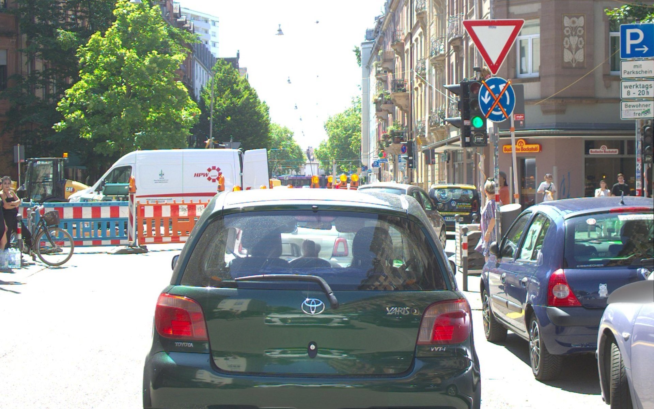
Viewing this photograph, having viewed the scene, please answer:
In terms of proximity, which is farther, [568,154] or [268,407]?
[568,154]

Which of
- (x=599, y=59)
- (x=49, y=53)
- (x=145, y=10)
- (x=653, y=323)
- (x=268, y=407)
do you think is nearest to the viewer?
(x=268, y=407)

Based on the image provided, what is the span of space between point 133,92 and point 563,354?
131 feet

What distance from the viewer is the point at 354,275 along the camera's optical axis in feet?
20.3

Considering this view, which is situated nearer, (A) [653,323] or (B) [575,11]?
(A) [653,323]

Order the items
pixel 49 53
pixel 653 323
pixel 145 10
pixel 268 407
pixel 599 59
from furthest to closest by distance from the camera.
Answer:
pixel 49 53, pixel 145 10, pixel 599 59, pixel 653 323, pixel 268 407

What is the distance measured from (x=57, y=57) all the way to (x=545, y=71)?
2153cm

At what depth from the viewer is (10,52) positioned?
52106 millimetres

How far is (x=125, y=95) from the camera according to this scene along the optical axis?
150 ft

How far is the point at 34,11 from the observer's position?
51.7 meters

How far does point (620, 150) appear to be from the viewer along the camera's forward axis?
131ft

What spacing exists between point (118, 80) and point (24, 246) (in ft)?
86.4

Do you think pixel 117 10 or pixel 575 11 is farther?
pixel 117 10

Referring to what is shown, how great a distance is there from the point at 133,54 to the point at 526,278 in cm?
3724

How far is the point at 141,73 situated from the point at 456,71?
17.7 metres

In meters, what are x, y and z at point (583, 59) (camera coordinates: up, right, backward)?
(4.76, 8.84, -39.82)

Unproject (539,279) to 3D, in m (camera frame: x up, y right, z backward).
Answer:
(-0.64, 1.73, -9.42)

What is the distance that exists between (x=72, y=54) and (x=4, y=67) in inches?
186

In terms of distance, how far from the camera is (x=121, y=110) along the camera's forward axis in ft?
150

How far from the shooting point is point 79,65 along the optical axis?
5353 cm

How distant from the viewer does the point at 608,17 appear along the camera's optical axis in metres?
39.9

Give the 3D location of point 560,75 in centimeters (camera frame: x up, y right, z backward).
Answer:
(425, 806, -3989)

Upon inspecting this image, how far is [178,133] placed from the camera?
46787mm
